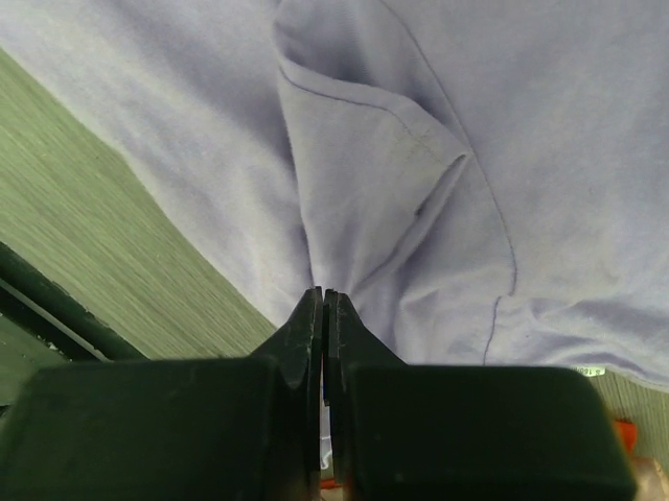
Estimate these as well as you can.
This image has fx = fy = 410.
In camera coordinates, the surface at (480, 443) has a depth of 3 centimetres.
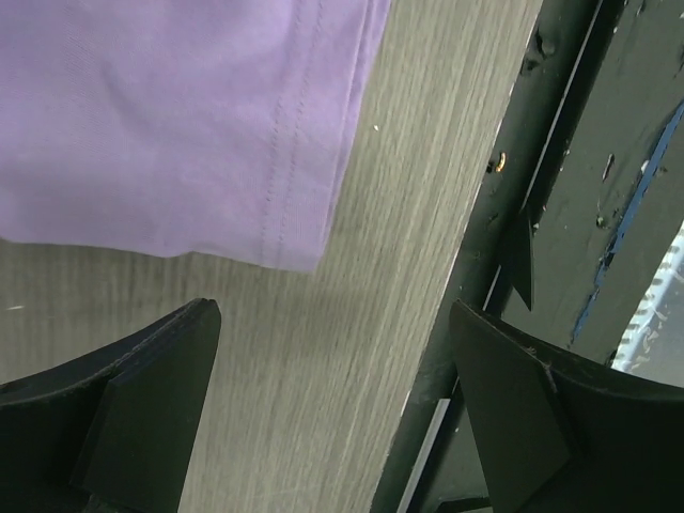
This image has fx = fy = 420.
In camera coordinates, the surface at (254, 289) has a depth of 17 centimetres.
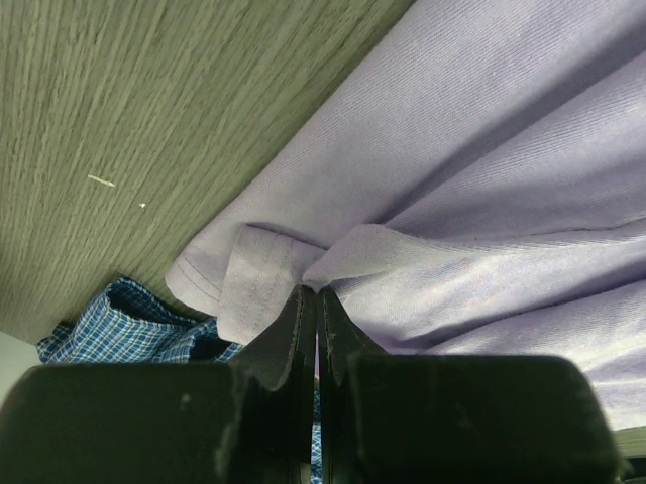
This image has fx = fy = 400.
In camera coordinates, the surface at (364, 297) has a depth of 16 centimetres.
